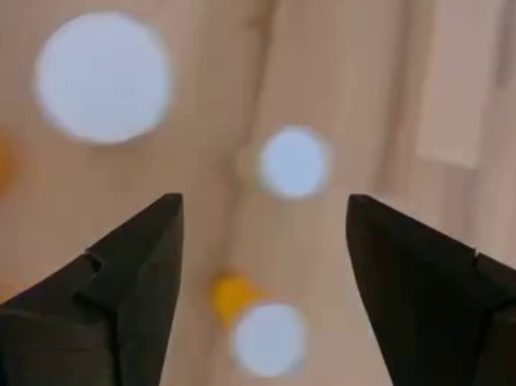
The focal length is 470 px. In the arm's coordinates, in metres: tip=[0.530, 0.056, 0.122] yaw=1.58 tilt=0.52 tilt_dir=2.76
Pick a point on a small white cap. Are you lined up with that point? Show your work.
Small white cap: at (295, 155)
Spot straight below the gripper: (194, 200)
Gap right in the picture ≈ 0.029 m
Gap up in the picture ≈ 0.018 m
Picture right, in the arm's axes = (cos(yaw), sin(yaw)) = (cos(1.58), sin(1.58)) = (-0.009, 1.000)
Picture up, in the arm's axes = (-sin(yaw), cos(yaw)) = (-1.000, -0.009)
Move = gap right · picture right + gap up · picture up = 0.029 · (-0.009, 1.000) + 0.018 · (-1.000, -0.009) = (-0.018, 0.029) m
New position = tip + move = (0.530, 0.056) + (-0.018, 0.029) = (0.512, 0.085) m
Length of the move = √((-0.018)² + 0.029²) = 0.034 m
Lined up (within 0.02 m)? 0.034 ≥ 0.02, so no
